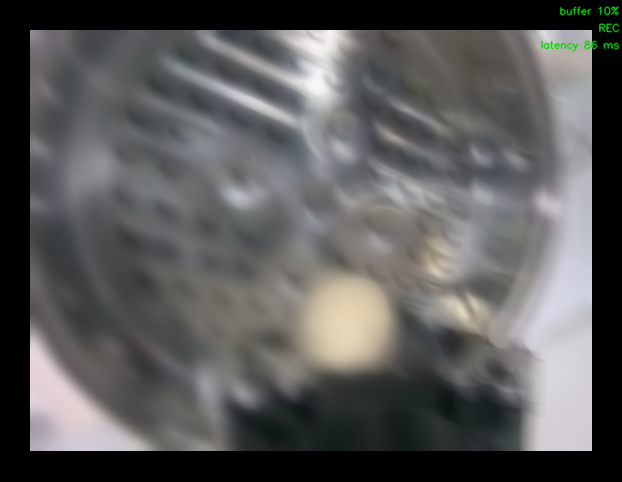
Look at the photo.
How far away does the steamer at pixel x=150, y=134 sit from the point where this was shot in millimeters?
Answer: 235 millimeters
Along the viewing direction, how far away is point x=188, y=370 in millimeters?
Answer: 270 millimeters
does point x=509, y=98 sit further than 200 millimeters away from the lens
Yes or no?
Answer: yes
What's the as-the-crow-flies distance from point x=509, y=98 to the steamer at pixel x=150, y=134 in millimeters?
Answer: 229 millimeters
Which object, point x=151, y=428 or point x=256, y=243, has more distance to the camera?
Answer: point x=256, y=243
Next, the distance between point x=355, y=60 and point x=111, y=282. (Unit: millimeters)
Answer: 215 millimeters
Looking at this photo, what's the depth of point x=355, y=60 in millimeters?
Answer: 257 millimeters
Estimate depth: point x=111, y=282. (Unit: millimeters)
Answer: 245 millimeters
